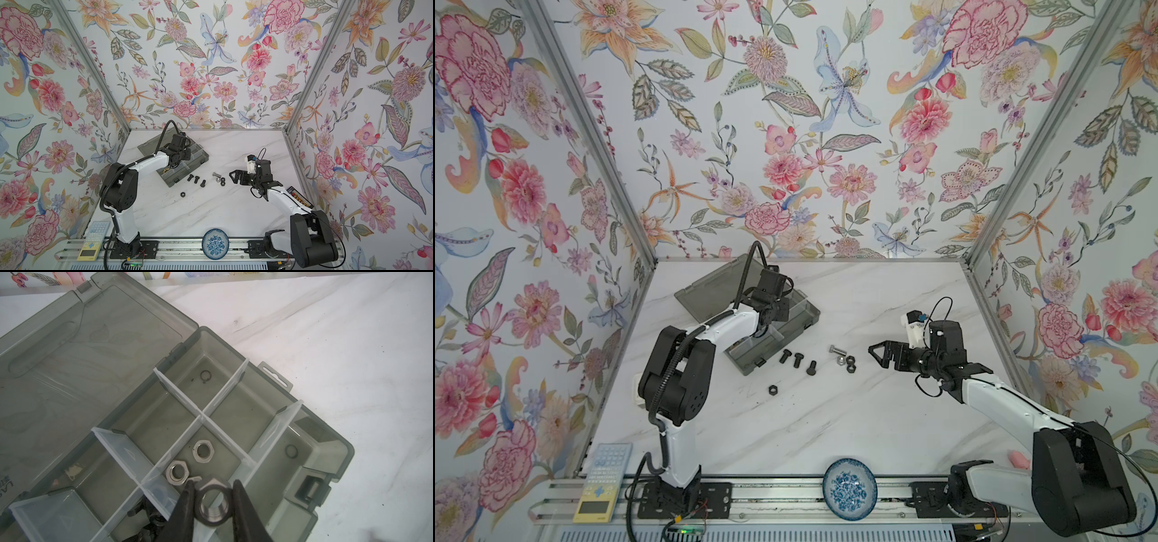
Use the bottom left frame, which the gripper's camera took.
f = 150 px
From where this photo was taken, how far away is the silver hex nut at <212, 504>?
7.3 cm
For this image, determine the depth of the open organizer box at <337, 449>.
15.2 cm
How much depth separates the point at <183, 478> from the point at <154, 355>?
4.6 cm
